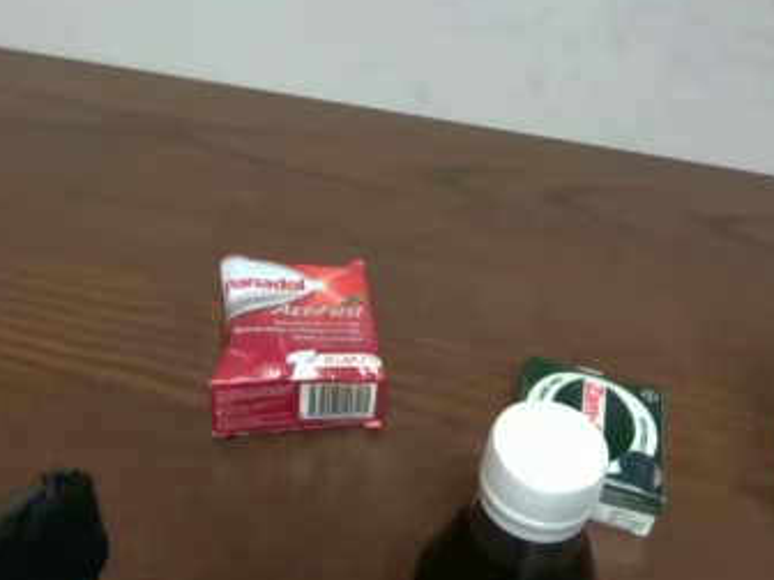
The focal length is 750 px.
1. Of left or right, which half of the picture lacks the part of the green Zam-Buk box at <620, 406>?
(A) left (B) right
A
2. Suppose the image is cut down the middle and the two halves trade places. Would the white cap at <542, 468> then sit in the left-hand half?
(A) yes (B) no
A
